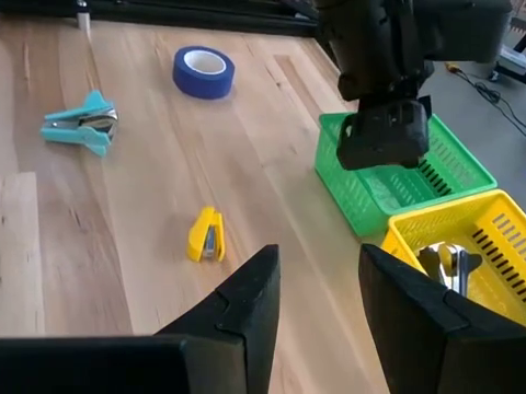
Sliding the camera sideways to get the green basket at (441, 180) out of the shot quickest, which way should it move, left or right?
left

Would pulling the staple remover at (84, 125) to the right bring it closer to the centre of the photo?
yes

